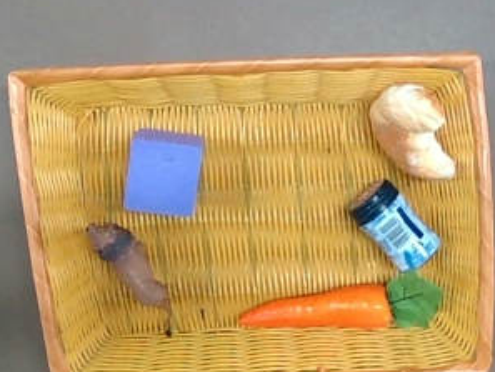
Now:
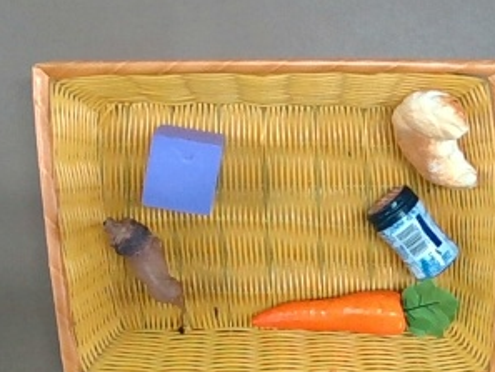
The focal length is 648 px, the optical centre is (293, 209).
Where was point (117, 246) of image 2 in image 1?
[101, 251]
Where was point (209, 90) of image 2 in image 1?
[186, 93]
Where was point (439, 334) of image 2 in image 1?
[424, 325]
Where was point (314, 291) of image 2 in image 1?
[299, 288]
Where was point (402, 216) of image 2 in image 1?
[383, 209]
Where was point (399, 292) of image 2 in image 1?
[383, 285]
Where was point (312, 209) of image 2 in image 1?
[294, 206]
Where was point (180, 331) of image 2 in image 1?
[168, 334]
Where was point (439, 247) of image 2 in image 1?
[421, 239]
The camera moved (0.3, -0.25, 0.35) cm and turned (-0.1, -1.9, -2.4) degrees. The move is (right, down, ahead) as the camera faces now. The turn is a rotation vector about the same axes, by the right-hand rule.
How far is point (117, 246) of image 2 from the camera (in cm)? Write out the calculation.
Same point in image 1: (101, 251)
Lens distortion: small
With the camera's turn undone = (101, 251) rotated by (0.1, 1.9, 2.4) degrees = (123, 242)
Parallax in x = 123 − 117 = 6 px, too small to triangulate
Depth by eye ≈ 53.8 cm
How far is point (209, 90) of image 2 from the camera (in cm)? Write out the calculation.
Same point in image 1: (186, 93)
Lens distortion: small
With the camera's turn undone = (186, 93) rotated by (0.1, 1.9, 2.4) degrees = (213, 88)
Parallax in x = 213 − 209 = 4 px, too small to triangulate
Depth by eye ≈ 55.5 cm
